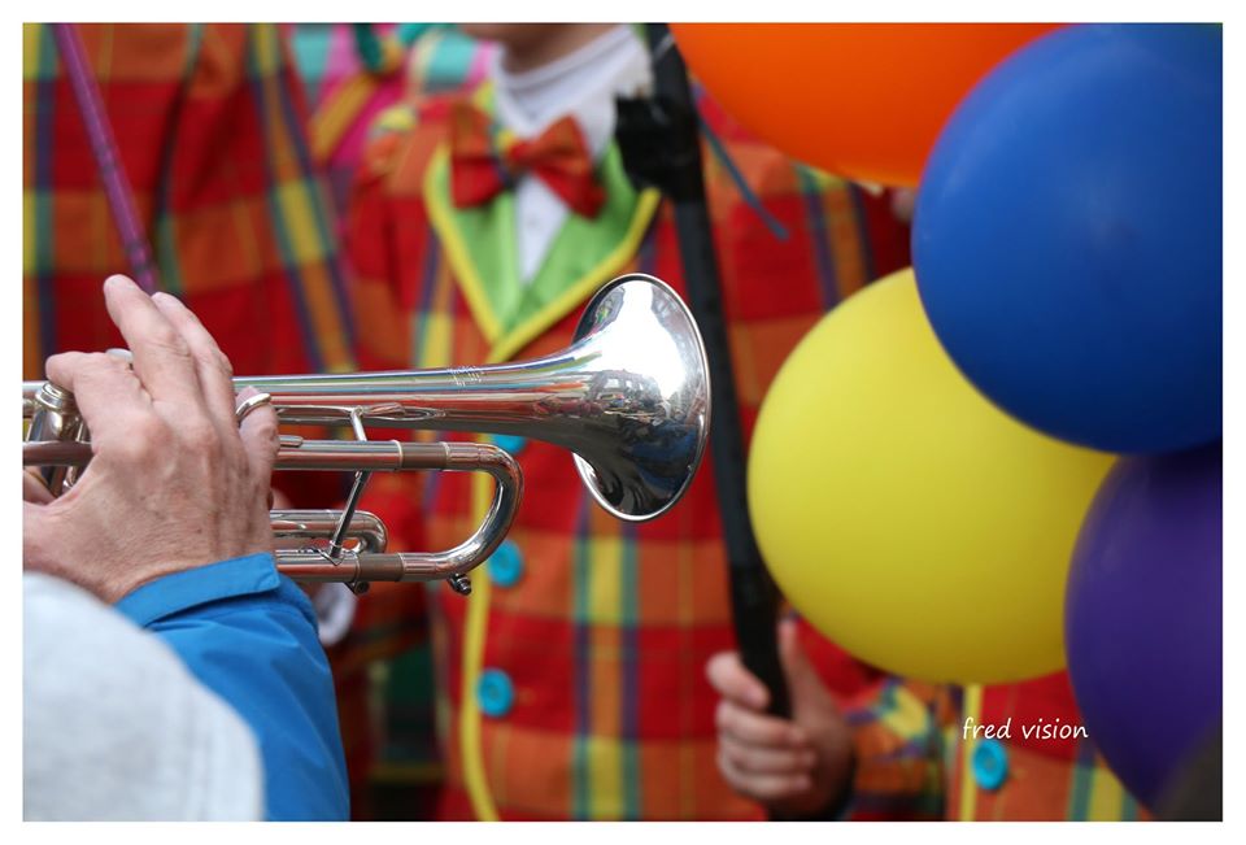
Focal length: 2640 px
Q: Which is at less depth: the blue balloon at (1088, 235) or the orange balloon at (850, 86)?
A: The blue balloon
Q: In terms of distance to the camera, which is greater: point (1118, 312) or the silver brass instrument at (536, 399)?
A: The silver brass instrument at (536, 399)
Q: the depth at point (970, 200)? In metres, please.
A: 1.30 meters
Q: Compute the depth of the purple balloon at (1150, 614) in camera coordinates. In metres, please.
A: 1.29 meters
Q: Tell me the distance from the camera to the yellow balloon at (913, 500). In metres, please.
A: 1.45 meters
